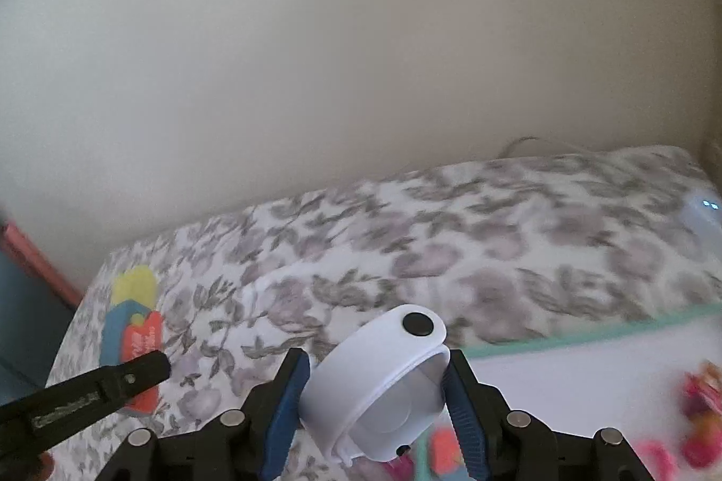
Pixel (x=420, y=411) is 0.130 metres above the tabletop.
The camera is 0.249 metres above the tabletop.
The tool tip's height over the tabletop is 0.132 metres.
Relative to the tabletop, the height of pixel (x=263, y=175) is 0.034 metres.
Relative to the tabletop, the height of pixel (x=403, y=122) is 0.058 metres.
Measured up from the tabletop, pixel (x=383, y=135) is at 0.045 metres.
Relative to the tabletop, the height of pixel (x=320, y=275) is 0.000 metres.
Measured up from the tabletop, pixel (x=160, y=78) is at 0.264 metres.
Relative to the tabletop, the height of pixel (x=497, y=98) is 0.068 metres.
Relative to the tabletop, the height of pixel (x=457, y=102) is 0.072 metres.
